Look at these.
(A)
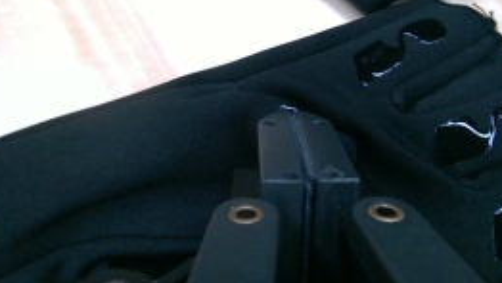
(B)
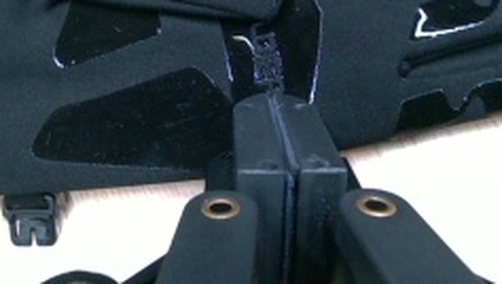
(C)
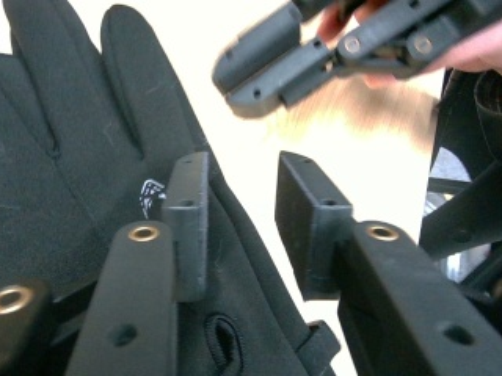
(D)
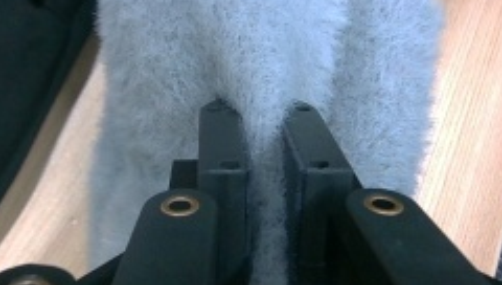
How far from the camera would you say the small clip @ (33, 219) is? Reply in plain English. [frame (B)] Approximately 0.113 meters.
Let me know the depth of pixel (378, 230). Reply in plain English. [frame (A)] About 0.065 meters from the camera.
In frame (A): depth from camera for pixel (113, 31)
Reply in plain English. The depth is 0.135 meters.
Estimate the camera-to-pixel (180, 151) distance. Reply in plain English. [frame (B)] I'd say 0.123 meters.
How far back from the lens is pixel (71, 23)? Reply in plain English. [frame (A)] Close to 0.136 meters.
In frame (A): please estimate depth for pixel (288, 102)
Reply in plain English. I'd say 0.108 meters.
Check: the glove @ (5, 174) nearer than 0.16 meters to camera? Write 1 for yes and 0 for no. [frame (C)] 1
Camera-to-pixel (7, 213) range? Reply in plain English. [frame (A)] Estimated at 0.093 meters.
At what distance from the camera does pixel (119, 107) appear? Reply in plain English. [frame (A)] Estimated at 0.108 meters.
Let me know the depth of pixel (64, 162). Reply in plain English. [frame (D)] I'd estimate 0.165 meters.
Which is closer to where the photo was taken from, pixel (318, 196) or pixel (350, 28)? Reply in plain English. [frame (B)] The closer one is pixel (318, 196).
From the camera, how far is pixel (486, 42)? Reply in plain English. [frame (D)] The camera is 0.235 meters from pixel (486, 42).
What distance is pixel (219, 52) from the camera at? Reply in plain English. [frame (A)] Roughly 0.132 meters from the viewpoint.
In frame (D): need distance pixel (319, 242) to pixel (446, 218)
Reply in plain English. The distance is about 0.135 meters.
